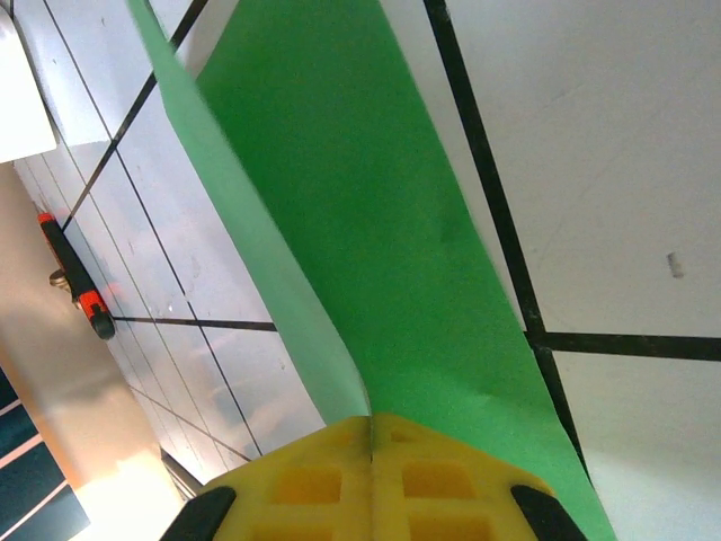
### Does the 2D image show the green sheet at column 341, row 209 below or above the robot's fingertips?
above

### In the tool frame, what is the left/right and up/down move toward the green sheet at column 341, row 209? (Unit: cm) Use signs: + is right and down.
(-0.7, -3.8)

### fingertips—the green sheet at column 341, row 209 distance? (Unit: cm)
5.3

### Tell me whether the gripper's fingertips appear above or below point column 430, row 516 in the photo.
above

